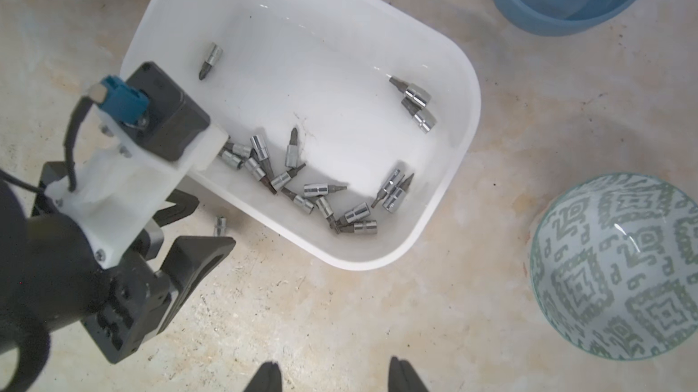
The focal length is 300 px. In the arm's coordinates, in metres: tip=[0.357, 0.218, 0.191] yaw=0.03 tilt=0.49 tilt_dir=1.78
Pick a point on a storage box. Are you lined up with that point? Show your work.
Storage box: pixel (475, 109)
Where the gripper would land: (356, 257)
Gap right in the image ≈ 0.080 m
Gap up in the image ≈ 0.106 m
Image right, in the arm's axes = (cos(yaw), sin(yaw)) = (cos(0.03), sin(0.03)) = (1.000, 0.030)
Image up, in the arm's axes = (-sin(yaw), cos(yaw)) = (-0.030, 1.000)
Move = gap right · image right + gap up · image up = 0.080 · (1.000, 0.030) + 0.106 · (-0.030, 1.000) = (0.077, 0.108) m
Target = tip + move = (0.357, 0.218) + (0.077, 0.108) = (0.434, 0.326) m
Distance to move = √(0.077² + 0.108²) = 0.133 m
Lined up (within 0.02 m)? 0.133 ≥ 0.02, so no
